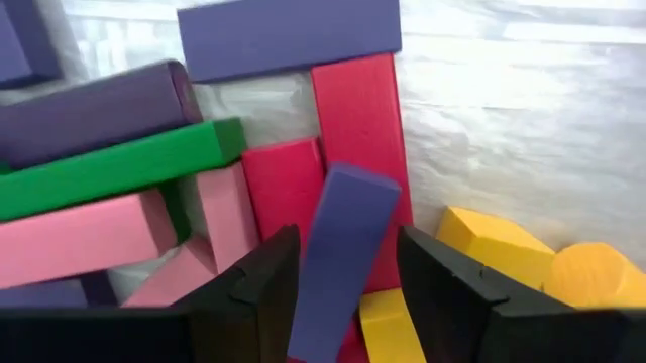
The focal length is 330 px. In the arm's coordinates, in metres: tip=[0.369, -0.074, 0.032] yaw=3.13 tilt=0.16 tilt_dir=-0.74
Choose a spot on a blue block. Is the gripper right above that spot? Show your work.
Blue block: pixel (341, 256)
Going straight down, the gripper lands at: (354, 226)
Error right in the image ≈ -0.005 m
Error up in the image ≈ -0.012 m
Image right, in the arm's axes = (cos(yaw), sin(yaw)) = (cos(3.13), sin(3.13)) = (-1.000, 0.012)
Image up, in the arm's axes = (-sin(yaw), cos(yaw)) = (-0.012, -1.000)
Move = error right * image right + error up * image up = -0.005 * (-1.000, 0.012) + (-0.012) * (-0.012, -1.000) = (0.005, 0.012) m
Goal = tip + move = (0.369, -0.074) + (0.005, 0.012) = (0.374, -0.062) m
Length of the move = sqrt(0.005^2 + 0.012^2) = 0.013 m
Lined up (within 0.02 m)? 0.013 < 0.02, so yes
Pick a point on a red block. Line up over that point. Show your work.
Red block: pixel (359, 131)
Going straight down, the gripper lands at: (354, 226)
Error right in the image ≈ 0.001 m
Error up in the image ≈ 0.033 m
Image right, in the arm's axes = (cos(yaw), sin(yaw)) = (cos(3.13), sin(3.13)) = (-1.000, 0.012)
Image up, in the arm's axes = (-sin(yaw), cos(yaw)) = (-0.012, -1.000)
Move = error right * image right + error up * image up = 0.001 * (-1.000, 0.012) + 0.033 * (-0.012, -1.000) = (-0.001, -0.033) m
Goal = tip + move = (0.369, -0.074) + (-0.001, -0.033) = (0.368, -0.107) m
Length of the move = sqrt((-0.001)^2 + (-0.033)^2) = 0.033 m
Lined up before the move (within 0.02 m)? 0.033 >= 0.02, so no
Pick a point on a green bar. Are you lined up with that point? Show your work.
Green bar: pixel (115, 172)
Going straight down, the gripper lands at: (354, 226)
Error right in the image ≈ -0.084 m
Error up in the image ≈ 0.019 m
Image right, in the arm's axes = (cos(yaw), sin(yaw)) = (cos(3.13), sin(3.13)) = (-1.000, 0.012)
Image up, in the arm's axes = (-sin(yaw), cos(yaw)) = (-0.012, -1.000)
Move = error right * image right + error up * image up = -0.084 * (-1.000, 0.012) + 0.019 * (-0.012, -1.000) = (0.084, -0.020) m
Goal = tip + move = (0.369, -0.074) + (0.084, -0.020) = (0.453, -0.094) m
Length of the move = sqrt(0.084^2 + (-0.020)^2) = 0.086 m
Lined up (within 0.02 m)? 0.086 >= 0.02, so no
